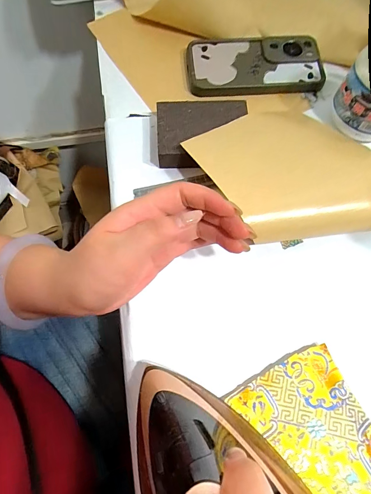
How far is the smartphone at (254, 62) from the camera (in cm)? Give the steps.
Edges: (186, 69), (323, 65)
Real size across the view: about 16.4 cm
Size in the image = sqrt((323 - 186)^2 + (69 - 65)^2) = 137 px
Focal length: about 310 px
Distance = focal length * real size / size in the image = 310 * 16.4 / 137 = 37.1 cm
